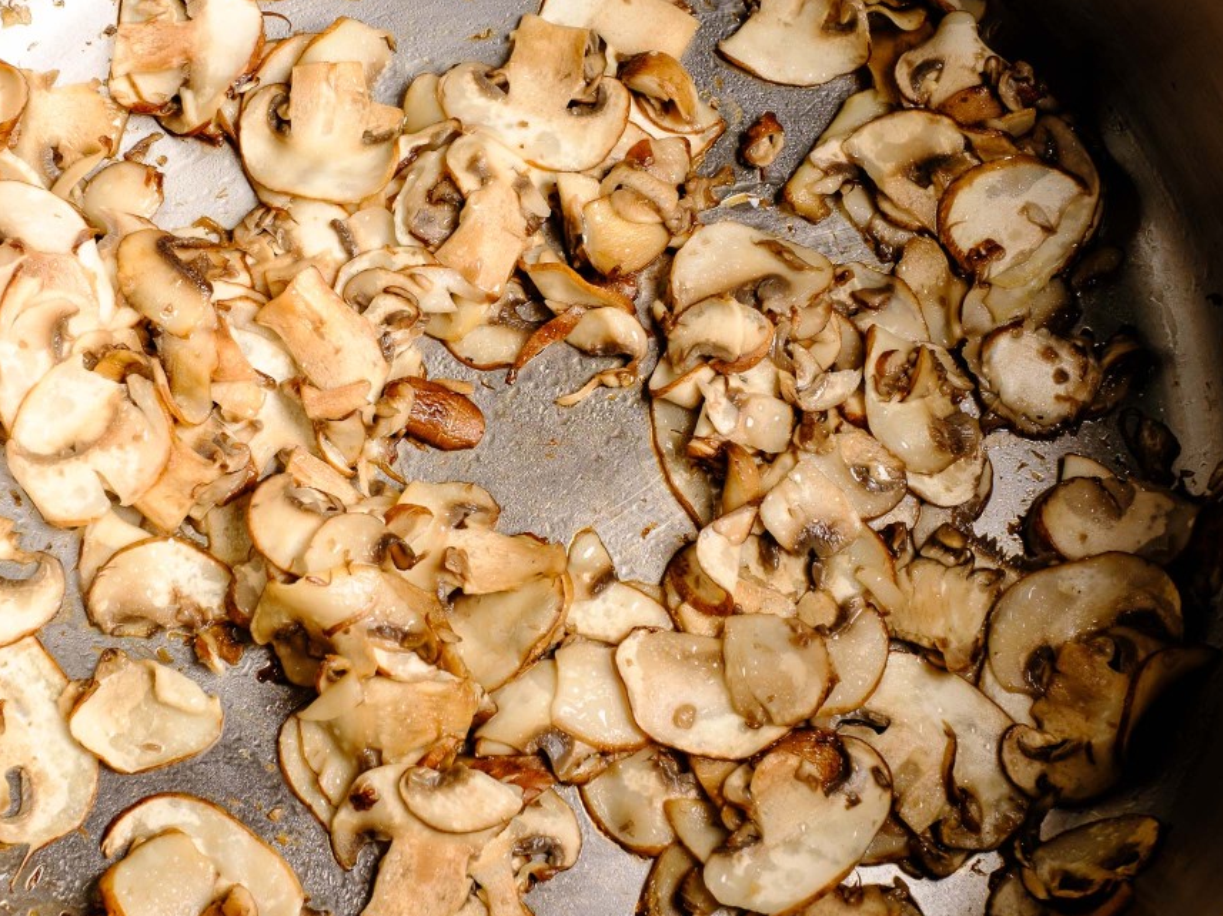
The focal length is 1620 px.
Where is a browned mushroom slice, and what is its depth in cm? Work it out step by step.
Location: (543, 99)
Opposite edges: (443, 74), (625, 123)
Size in pixels = √((625 − 443)² + (123 − 74)²) = 188 px
Real size ≈ 3.5 cm
Depth = focal length × real size ÷ size in pixels = 1620 × 3.5 ÷ 188 = 30.2 cm
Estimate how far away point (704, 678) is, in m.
0.283
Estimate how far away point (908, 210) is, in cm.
31.0
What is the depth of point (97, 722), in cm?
27.7
